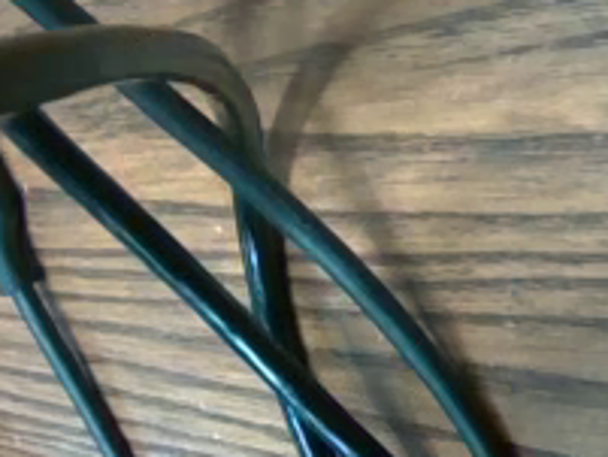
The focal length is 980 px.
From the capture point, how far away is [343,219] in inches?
5.26

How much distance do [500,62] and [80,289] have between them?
0.313 ft

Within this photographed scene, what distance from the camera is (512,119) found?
0.366 feet

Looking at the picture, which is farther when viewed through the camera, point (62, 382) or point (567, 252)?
point (62, 382)

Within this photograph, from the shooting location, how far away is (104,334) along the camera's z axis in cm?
17.8

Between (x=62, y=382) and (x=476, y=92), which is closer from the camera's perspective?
(x=476, y=92)

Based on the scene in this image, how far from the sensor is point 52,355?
0.185 meters

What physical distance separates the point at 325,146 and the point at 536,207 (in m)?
0.032

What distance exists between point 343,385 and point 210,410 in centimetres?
3.1

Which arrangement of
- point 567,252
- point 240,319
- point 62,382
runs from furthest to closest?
point 62,382 → point 240,319 → point 567,252

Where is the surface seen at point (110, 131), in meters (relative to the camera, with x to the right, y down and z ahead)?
(-0.028, -0.015, 0.160)

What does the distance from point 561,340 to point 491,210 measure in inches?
0.71

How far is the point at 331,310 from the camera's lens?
140 millimetres

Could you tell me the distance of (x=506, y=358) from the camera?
12.2cm

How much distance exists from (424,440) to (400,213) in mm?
33

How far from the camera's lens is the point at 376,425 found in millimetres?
141

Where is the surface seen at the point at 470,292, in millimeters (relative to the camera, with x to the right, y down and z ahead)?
(21, 8, 123)

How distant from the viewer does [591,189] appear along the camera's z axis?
0.351ft

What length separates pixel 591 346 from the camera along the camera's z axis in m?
0.113

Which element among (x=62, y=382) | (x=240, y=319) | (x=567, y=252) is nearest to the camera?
(x=567, y=252)

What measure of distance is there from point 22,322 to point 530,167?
0.116 m

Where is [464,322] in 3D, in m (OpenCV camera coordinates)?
(0.021, 0.012, 0.125)
